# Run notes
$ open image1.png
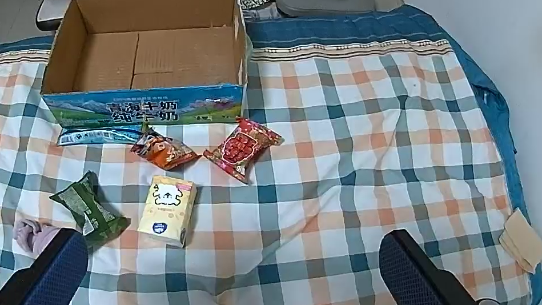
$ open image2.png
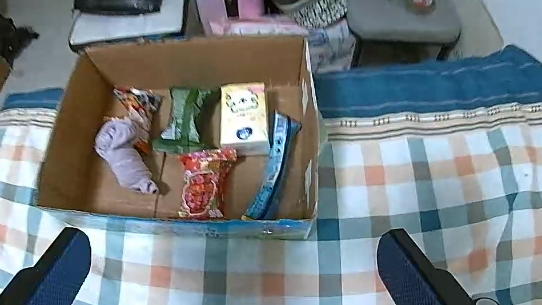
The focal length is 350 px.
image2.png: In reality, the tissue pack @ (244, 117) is 6.5 cm wide.
